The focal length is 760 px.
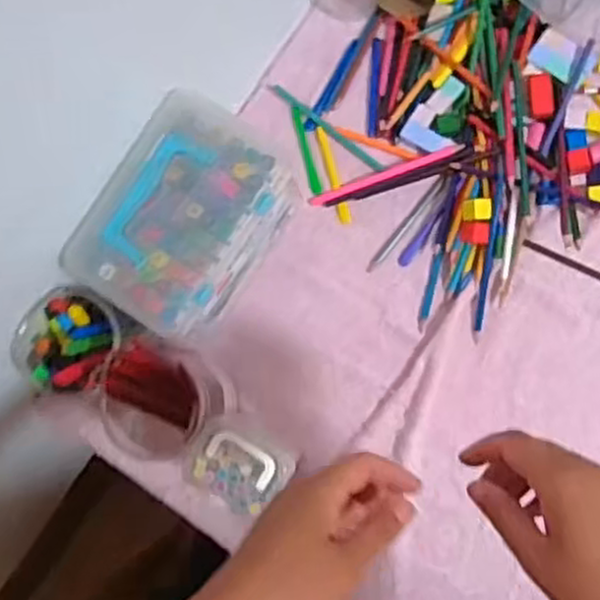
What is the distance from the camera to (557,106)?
2.497 feet

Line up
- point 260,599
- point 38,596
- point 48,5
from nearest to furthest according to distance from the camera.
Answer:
point 260,599 → point 48,5 → point 38,596

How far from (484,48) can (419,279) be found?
0.806 feet

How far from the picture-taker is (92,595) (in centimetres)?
128.2

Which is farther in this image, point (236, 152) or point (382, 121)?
point (382, 121)

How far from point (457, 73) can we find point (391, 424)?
1.205 feet

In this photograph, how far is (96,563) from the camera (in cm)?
129.8

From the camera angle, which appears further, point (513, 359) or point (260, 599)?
point (513, 359)

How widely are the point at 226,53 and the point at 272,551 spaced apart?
547 mm

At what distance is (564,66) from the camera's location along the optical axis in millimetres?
760

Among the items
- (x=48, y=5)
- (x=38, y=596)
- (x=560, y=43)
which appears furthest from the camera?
(x=38, y=596)

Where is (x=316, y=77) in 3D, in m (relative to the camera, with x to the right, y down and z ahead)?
(0.018, -0.242, 0.823)

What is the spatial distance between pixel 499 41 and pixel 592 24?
97 millimetres

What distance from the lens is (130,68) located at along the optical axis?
0.713 metres

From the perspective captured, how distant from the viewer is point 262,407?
2.585 feet

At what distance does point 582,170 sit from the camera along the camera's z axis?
0.759 meters

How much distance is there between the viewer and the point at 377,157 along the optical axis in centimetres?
80.2

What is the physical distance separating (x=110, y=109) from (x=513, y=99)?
1.297 ft

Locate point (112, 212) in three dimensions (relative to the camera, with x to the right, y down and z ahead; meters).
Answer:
(-0.164, -0.076, 0.668)

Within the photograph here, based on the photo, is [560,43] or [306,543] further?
[560,43]

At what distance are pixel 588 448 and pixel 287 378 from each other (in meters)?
0.310

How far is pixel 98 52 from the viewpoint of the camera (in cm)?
68.9

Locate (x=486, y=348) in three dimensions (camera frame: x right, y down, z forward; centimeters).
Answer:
(18.8, 4.9, 76.5)
